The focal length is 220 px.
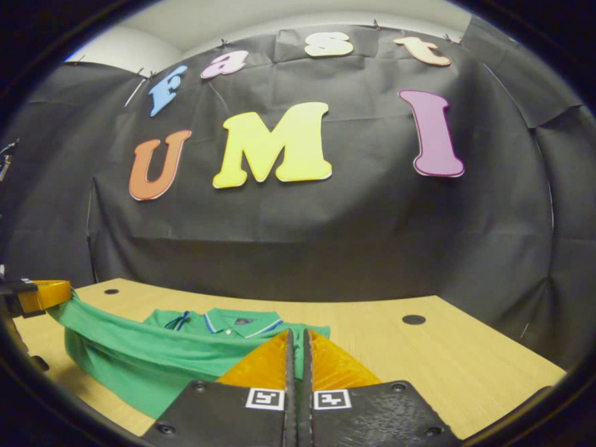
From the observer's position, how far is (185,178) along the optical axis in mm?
633

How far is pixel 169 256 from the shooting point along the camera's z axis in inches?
24.20

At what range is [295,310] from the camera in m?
0.502

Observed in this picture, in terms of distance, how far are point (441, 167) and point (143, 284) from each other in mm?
1057

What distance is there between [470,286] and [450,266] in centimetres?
10.2

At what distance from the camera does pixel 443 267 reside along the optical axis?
485mm

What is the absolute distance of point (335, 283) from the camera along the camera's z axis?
1.782ft

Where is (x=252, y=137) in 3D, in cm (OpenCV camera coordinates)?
(-14.2, -30.4, 61.1)

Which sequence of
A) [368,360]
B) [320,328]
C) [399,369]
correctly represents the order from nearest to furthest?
[399,369]
[368,360]
[320,328]

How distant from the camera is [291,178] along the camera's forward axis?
561mm

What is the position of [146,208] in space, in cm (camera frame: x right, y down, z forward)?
(-54.6, -7.3, 64.0)

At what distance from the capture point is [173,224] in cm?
61.5

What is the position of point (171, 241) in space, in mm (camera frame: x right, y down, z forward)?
(-411, 59, 611)

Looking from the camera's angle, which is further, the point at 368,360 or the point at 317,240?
the point at 317,240

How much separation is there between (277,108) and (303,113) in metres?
0.098

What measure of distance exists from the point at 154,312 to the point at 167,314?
3.8cm

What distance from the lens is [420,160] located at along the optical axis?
464 mm

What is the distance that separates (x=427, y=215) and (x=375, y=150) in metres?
0.232

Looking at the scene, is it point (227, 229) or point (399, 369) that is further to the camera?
point (227, 229)

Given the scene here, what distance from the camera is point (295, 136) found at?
579 mm

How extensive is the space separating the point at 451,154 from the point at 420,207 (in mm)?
195

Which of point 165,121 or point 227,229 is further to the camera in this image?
point 165,121

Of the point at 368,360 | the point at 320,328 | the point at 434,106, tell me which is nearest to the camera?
the point at 368,360
